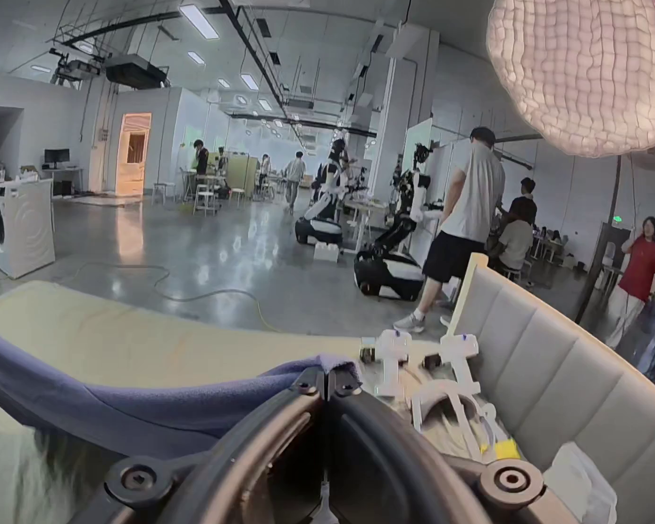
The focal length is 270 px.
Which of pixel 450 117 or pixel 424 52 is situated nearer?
pixel 424 52

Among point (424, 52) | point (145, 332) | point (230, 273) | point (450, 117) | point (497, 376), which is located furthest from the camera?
point (450, 117)

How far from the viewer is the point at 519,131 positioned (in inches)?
227.24

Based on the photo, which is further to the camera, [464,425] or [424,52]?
[424,52]

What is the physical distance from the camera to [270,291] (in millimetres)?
2327

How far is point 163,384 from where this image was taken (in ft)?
1.900

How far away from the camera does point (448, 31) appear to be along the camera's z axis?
13.048ft

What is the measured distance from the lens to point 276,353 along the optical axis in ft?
2.714

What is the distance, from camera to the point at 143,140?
5.589m

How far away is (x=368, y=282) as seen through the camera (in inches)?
98.46

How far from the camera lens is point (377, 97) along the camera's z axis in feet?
19.249

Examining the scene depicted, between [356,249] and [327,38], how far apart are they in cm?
537.0

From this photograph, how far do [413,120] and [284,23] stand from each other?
3.845 metres

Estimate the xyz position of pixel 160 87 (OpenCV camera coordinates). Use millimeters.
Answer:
(-4300, -4415, 5004)

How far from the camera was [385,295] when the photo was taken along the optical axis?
2.533m

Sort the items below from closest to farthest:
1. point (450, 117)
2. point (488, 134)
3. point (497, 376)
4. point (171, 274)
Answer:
point (497, 376), point (488, 134), point (171, 274), point (450, 117)

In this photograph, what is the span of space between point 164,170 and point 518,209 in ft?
23.964

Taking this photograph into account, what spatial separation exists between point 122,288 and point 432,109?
639.2 centimetres

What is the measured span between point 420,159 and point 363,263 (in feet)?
3.761

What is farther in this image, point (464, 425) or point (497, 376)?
point (497, 376)

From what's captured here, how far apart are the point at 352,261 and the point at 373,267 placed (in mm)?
1139

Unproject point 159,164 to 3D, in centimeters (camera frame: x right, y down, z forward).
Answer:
(-422.9, -242.3, 557.7)

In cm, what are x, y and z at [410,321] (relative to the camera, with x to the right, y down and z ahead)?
(64.9, 46.5, 199.9)
